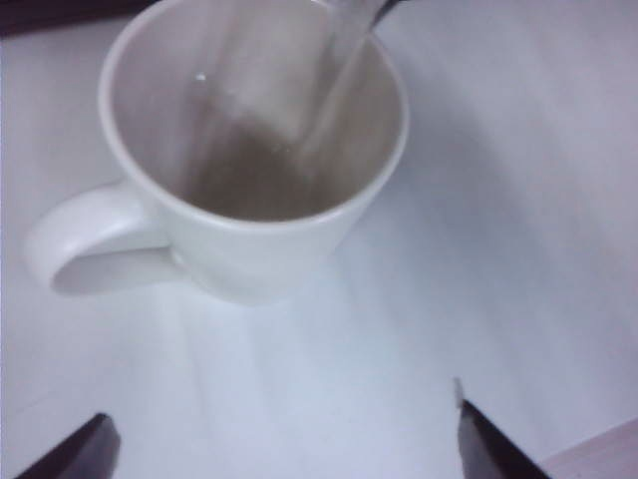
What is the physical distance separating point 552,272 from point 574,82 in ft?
0.495

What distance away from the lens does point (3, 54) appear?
25.1 centimetres

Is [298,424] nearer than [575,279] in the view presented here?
Yes

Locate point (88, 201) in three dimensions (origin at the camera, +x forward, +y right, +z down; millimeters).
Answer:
(132, -70, -12)

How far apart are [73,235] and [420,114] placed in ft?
0.728

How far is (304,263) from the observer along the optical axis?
0.577 ft

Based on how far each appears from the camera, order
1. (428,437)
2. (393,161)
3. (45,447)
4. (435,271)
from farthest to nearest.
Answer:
1. (435,271)
2. (428,437)
3. (45,447)
4. (393,161)

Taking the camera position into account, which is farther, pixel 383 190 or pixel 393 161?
pixel 383 190

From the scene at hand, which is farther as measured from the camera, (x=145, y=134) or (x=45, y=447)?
(x=45, y=447)

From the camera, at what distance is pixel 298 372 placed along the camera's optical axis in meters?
0.221

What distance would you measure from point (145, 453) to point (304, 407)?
72mm

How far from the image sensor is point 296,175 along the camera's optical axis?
0.705 ft

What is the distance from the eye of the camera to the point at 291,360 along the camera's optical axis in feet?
0.730

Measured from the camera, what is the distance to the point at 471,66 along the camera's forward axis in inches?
12.26

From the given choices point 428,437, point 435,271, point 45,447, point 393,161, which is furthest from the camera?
point 435,271

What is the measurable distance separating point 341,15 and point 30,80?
200 millimetres

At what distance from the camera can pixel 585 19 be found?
0.351m

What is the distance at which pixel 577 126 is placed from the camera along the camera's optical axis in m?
0.310

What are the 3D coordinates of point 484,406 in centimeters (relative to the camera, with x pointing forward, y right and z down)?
(23.2, 8.0, 8.5)

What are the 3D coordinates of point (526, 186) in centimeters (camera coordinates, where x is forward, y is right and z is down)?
(28.5, 12.5, -3.4)

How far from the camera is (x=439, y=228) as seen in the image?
0.263 metres

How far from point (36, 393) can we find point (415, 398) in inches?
6.85

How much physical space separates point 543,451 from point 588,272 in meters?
0.107
